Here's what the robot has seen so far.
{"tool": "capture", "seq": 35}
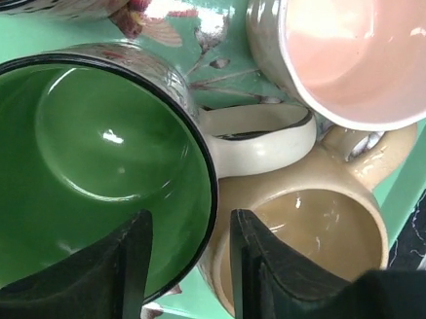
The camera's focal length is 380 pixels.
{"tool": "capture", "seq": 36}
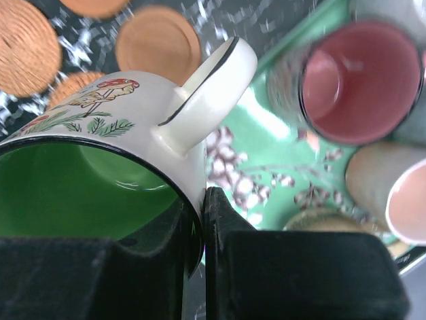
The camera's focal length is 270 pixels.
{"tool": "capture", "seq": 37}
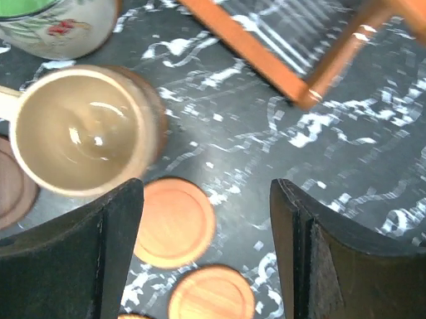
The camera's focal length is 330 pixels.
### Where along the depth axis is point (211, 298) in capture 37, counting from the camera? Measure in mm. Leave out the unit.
342

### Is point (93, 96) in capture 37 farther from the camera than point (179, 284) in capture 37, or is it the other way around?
point (179, 284) in capture 37

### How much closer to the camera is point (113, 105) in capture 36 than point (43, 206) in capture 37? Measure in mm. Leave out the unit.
193

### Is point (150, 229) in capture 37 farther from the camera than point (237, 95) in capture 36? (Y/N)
Y

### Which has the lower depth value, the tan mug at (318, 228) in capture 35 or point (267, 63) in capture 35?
point (267, 63) in capture 35

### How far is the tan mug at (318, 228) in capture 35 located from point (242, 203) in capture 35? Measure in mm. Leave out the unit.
90

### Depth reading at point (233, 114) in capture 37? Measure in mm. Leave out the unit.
333

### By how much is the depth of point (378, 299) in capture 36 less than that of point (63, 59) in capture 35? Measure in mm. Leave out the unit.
89

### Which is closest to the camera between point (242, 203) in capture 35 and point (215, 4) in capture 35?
point (242, 203) in capture 35

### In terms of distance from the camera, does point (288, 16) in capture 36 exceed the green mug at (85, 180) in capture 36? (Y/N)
Y

